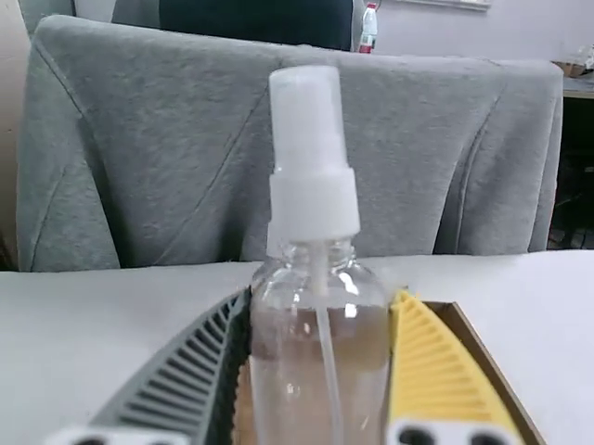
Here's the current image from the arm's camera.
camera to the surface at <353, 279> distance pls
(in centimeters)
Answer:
11.4 cm.
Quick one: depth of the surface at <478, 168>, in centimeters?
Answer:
46.2 cm.
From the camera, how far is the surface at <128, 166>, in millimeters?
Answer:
412 mm.
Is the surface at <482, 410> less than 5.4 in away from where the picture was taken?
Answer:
Yep.
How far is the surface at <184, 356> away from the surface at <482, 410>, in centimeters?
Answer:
6.2 cm.
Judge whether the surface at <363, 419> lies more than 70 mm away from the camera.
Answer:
Yep.
